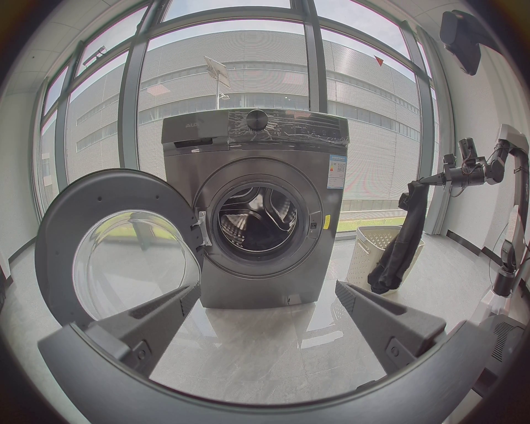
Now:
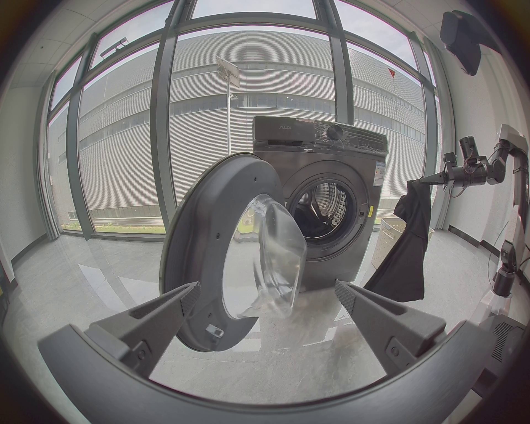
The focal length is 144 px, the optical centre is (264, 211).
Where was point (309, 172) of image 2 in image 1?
[227, 175]
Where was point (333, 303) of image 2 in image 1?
[284, 326]
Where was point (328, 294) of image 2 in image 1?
[282, 314]
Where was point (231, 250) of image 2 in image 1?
[78, 265]
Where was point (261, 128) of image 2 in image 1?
[168, 129]
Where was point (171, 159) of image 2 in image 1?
[139, 164]
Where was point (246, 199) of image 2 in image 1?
[89, 220]
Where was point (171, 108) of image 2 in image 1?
[139, 113]
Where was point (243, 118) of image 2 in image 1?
hidden
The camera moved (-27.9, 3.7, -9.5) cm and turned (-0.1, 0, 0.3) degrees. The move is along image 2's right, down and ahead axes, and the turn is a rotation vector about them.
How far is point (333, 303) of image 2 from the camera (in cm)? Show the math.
Match in image 1: (284, 326)
Lens distortion: too large to triangulate
Depth ≈ 64.8 cm
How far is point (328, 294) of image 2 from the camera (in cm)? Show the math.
Match in image 1: (282, 314)
Lens distortion: too large to triangulate
Depth ≈ 70.7 cm
